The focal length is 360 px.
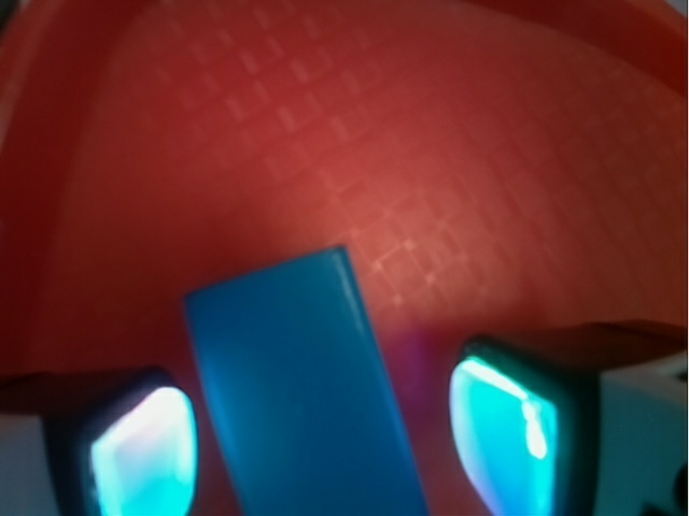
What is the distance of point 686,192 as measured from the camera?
9.7 centimetres
